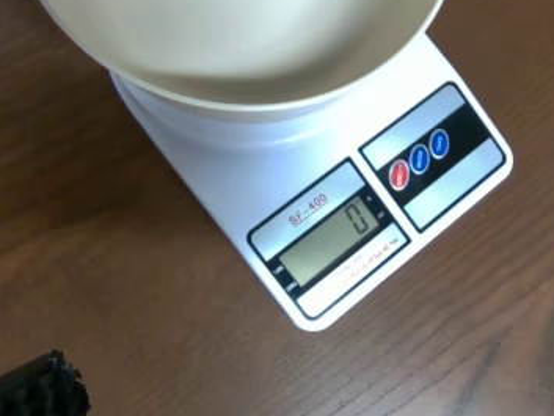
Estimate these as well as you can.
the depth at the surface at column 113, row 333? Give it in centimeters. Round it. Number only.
26
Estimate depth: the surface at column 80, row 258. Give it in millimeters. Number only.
271
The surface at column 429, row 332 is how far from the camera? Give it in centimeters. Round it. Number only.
27
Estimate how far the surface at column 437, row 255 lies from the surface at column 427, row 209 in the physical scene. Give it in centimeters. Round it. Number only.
3
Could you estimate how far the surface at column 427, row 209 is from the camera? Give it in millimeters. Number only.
265
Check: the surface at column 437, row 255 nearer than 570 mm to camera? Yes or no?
yes
